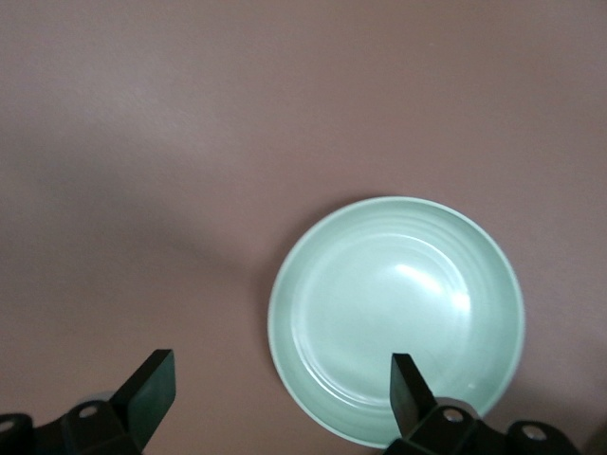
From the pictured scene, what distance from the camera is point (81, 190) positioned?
1.012 ft

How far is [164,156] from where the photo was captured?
308 millimetres

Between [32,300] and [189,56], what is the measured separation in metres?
0.247

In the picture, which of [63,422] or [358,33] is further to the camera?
[358,33]

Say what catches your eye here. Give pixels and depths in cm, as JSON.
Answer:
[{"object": "mint-green plate", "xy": [398, 318], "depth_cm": 30.3}]

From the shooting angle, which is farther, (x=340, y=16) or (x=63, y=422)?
(x=340, y=16)

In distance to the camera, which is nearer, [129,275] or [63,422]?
[63,422]

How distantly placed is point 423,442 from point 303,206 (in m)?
0.234

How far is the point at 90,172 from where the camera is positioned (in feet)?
1.011

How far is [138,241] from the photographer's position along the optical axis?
31.0cm

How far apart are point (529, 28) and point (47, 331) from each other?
0.481 metres

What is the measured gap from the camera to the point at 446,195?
30.8cm

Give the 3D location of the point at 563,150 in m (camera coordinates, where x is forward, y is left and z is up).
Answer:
(0.307, -0.217, 0.069)

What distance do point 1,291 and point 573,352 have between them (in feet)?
1.607

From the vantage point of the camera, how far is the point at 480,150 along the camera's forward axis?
30.7cm

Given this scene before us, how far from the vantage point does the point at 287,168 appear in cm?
30.8

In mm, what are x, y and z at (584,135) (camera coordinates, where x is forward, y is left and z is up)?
(307, -234, 81)

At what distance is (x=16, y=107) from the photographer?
30.7 centimetres
